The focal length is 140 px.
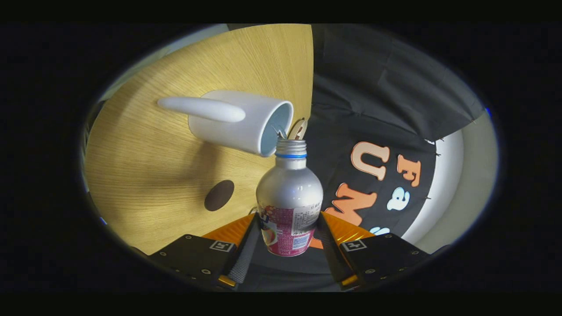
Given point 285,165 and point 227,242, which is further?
point 285,165

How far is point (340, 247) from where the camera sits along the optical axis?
71 mm

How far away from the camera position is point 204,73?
0.089 m

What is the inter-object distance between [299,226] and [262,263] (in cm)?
86.5

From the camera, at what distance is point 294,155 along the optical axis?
0.363ft

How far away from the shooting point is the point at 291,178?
0.110 m

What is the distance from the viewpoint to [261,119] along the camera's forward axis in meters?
0.092

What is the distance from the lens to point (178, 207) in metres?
0.130

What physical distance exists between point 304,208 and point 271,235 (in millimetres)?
52

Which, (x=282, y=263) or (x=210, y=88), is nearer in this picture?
(x=210, y=88)

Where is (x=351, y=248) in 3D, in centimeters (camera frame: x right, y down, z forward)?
(4.2, 6.4, 6.4)

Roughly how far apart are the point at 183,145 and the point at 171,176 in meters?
0.040

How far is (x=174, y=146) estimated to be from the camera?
0.336ft

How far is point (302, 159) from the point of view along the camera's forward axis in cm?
11.5

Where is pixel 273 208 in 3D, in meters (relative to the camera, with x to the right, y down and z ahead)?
(-0.010, 0.045, 0.109)

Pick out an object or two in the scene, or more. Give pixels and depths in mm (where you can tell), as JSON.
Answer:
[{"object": "bottle", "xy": [289, 193], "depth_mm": 105}, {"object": "cup", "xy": [239, 120]}, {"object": "table", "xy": [145, 175]}]

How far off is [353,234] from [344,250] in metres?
0.029

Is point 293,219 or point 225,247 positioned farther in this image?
point 293,219
